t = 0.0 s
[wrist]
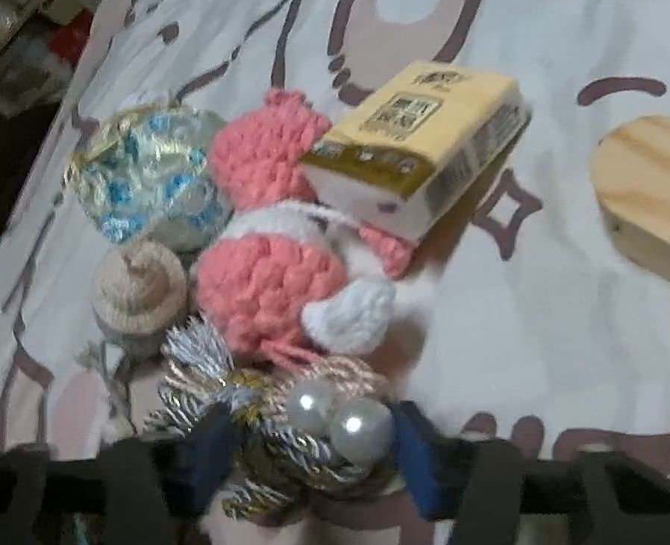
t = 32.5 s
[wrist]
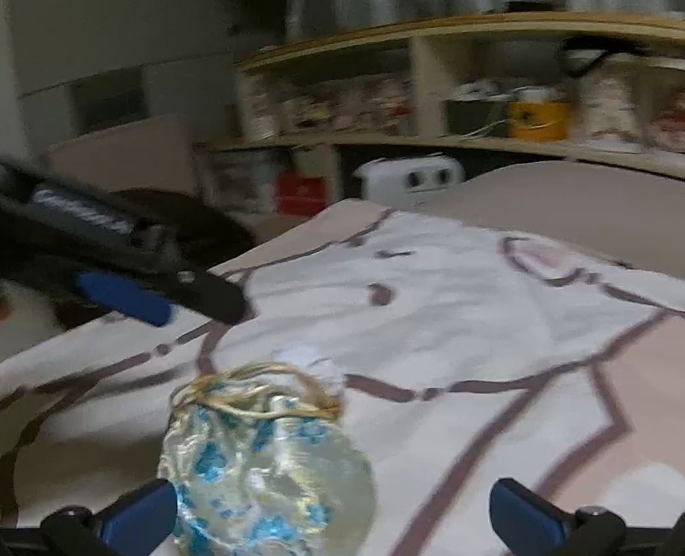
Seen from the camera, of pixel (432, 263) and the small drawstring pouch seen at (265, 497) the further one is pixel (432, 263).
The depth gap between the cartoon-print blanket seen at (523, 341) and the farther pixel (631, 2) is 22.8 inches.
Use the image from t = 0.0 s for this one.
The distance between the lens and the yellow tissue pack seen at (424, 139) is 7.2 inches.
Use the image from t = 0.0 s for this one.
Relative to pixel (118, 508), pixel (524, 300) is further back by 4.2 inches.
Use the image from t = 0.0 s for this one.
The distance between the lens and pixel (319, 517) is 7.1 inches.
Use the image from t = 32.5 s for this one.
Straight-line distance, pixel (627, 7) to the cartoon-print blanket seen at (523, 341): 43.5 inches.
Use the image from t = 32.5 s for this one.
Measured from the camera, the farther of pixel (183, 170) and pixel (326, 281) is pixel (183, 170).
